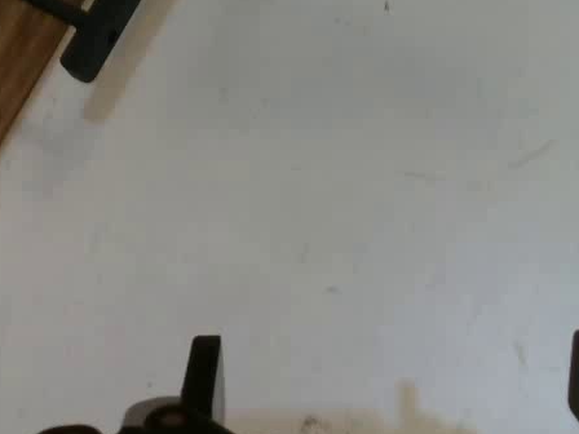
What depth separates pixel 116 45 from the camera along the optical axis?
0.460 metres

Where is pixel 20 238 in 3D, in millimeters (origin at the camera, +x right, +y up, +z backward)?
(-155, -12, -443)

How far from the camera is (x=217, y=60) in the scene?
0.450 meters

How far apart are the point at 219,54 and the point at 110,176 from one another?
3.70 inches

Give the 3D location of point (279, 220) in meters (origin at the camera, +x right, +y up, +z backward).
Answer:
(-0.005, -0.002, -0.425)

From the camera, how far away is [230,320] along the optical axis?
417mm

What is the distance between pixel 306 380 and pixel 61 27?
0.243 metres

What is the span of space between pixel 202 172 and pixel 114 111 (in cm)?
6.6

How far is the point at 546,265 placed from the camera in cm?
40.1

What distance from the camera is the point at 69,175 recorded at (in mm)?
447

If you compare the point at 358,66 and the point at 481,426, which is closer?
the point at 481,426

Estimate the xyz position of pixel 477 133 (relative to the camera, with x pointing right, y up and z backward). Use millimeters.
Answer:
(99, 44, -420)

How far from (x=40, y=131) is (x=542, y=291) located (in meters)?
0.291

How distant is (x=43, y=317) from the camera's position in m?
0.432

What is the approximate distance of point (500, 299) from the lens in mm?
401

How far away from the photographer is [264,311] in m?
0.415

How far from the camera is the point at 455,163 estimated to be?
1.373 ft

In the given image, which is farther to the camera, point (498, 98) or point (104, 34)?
point (498, 98)

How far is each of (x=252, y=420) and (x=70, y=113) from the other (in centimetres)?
20.6

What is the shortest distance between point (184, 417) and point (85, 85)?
14.30 inches
